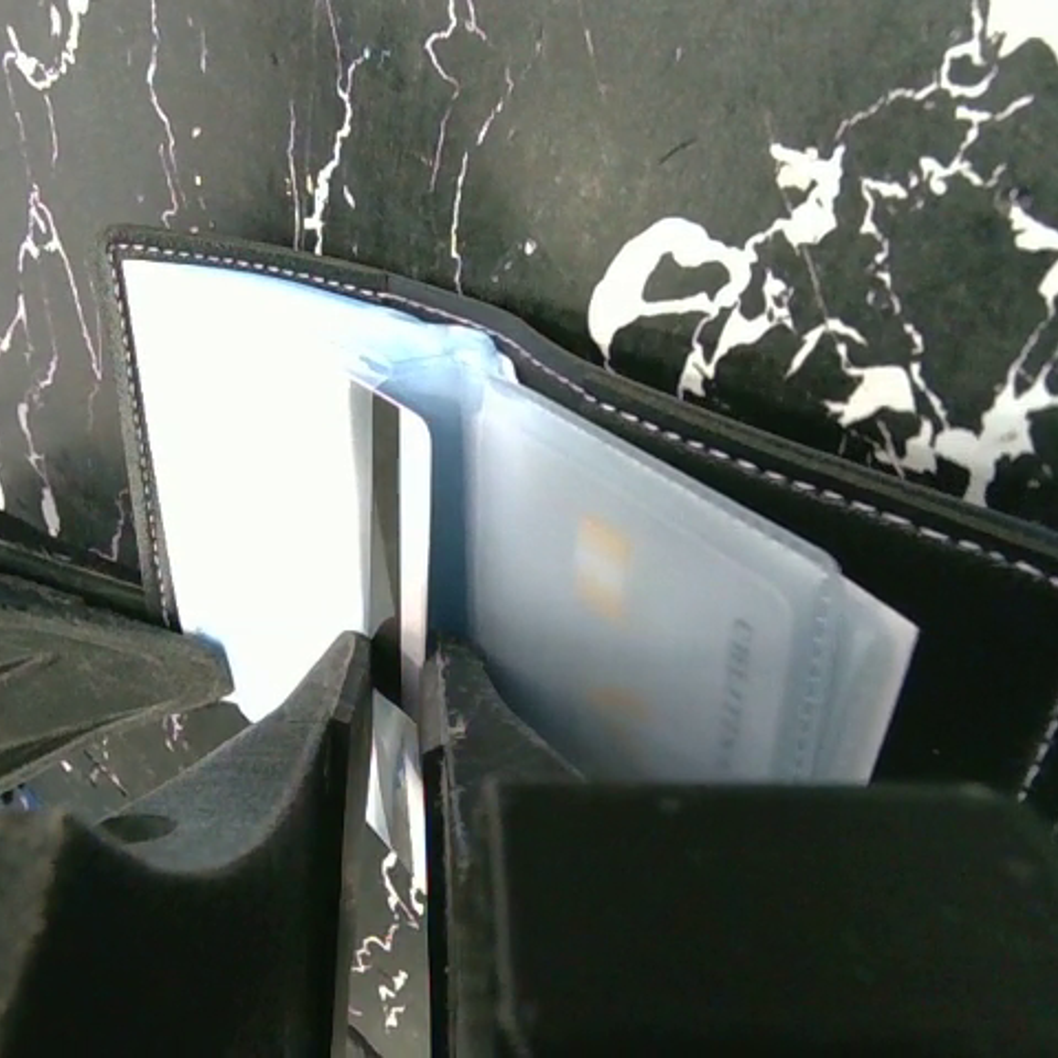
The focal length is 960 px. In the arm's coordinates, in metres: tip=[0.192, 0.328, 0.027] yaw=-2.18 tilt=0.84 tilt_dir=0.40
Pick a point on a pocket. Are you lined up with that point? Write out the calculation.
Pocket: at (657, 618)
Spot straight below the gripper: (400, 649)
Offset right in the image: about 0.041 m
Offset up in the image: about 0.021 m
Image right, in the arm's axes = (cos(yaw), sin(yaw)) = (cos(-2.18), sin(-2.18)) = (-0.572, -0.820)
Image up, in the arm's axes = (-sin(yaw), cos(yaw)) = (0.820, -0.572)
Move = offset right * image right + offset up * image up = 0.041 * (-0.572, -0.820) + 0.021 * (0.820, -0.572) = (-0.006, -0.046) m
New position = tip + move = (0.192, 0.328) + (-0.006, -0.046) = (0.186, 0.282) m
Distance to move = sqrt((-0.006)^2 + (-0.046)^2) = 0.046 m
Lined up (within 0.02 m)? 0.046 >= 0.02, so no
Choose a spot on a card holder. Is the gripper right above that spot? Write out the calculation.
Card holder: at (1008, 596)
Spot straight below the gripper: (400, 649)
Offset right in the image: about 0.077 m
Offset up in the image: about 0.037 m
Image right, in the arm's axes = (cos(yaw), sin(yaw)) = (cos(-2.18), sin(-2.18)) = (-0.572, -0.820)
Image up, in the arm's axes = (-sin(yaw), cos(yaw)) = (0.820, -0.572)
Move = offset right * image right + offset up * image up = 0.077 * (-0.572, -0.820) + 0.037 * (0.820, -0.572) = (-0.014, -0.084) m
New position = tip + move = (0.192, 0.328) + (-0.014, -0.084) = (0.178, 0.244) m
Distance to move = sqrt((-0.014)^2 + (-0.084)^2) = 0.085 m
Lined up (within 0.02 m)? 0.085 >= 0.02, so no
